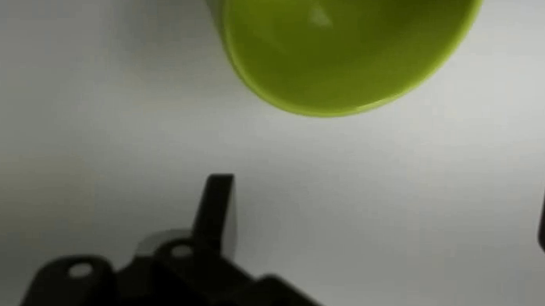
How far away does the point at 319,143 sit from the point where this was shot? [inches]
Looks like 14.0 in.
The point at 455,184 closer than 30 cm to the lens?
no
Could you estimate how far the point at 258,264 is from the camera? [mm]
Around 422 mm.
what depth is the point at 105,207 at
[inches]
About 13.2 in from the camera.
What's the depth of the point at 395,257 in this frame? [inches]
Around 18.7 in.
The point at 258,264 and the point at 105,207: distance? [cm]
Close to 13.2 cm.
